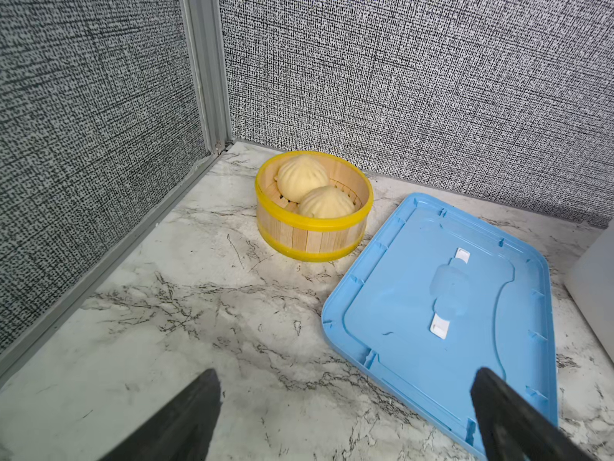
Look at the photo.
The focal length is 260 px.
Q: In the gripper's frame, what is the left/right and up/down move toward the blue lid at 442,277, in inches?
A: right: 5.5 in, then down: 4.7 in
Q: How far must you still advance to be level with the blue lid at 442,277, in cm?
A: approximately 23.4 cm
